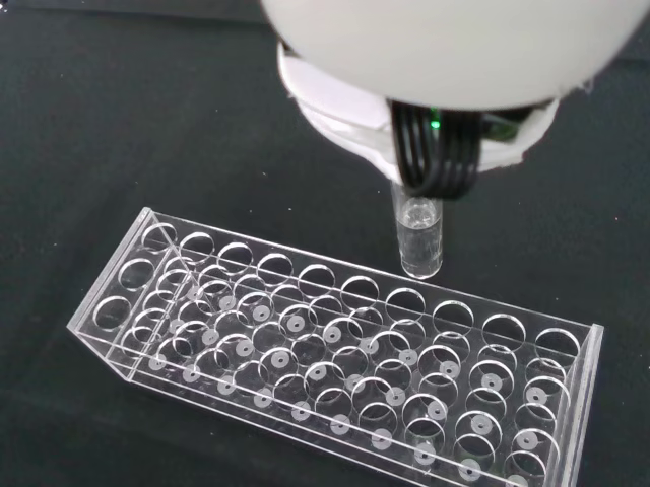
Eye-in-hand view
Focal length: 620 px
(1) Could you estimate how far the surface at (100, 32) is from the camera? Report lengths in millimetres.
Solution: 560 mm
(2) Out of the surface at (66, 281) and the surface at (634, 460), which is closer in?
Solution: the surface at (634, 460)
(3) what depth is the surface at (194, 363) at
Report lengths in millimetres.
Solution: 373 mm
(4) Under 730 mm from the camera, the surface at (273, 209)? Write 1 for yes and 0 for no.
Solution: 1
